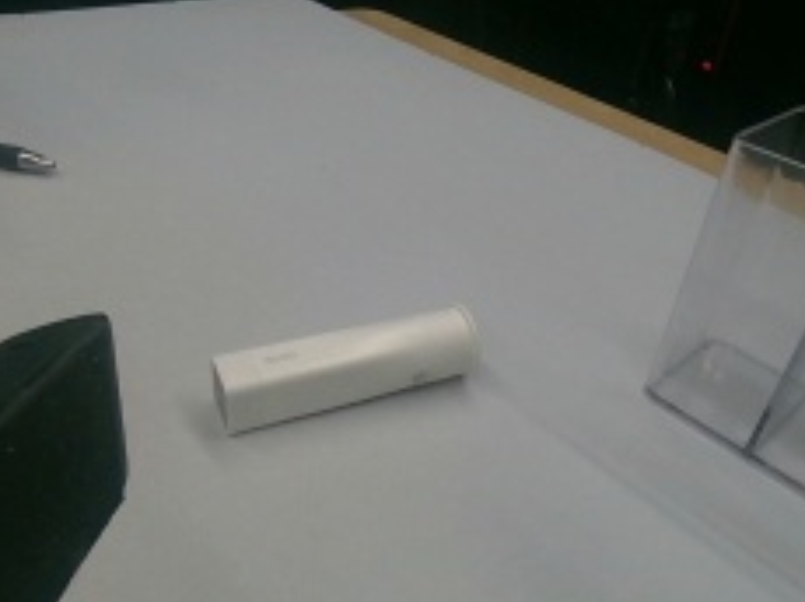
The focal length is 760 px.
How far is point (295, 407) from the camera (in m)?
0.245
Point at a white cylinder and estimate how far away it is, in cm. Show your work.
Position in the image: (302, 376)
Opposite edges: (219, 396), (476, 341)
Apparent size = √((476 - 219)² + (396 - 341)²) = 263 px
Physical size ≈ 9.0 cm
Depth = focal length × physical size / apparent size = 760 × 9.0 / 263 = 26.0 cm
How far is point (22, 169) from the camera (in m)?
0.371
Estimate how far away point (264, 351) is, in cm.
24.6
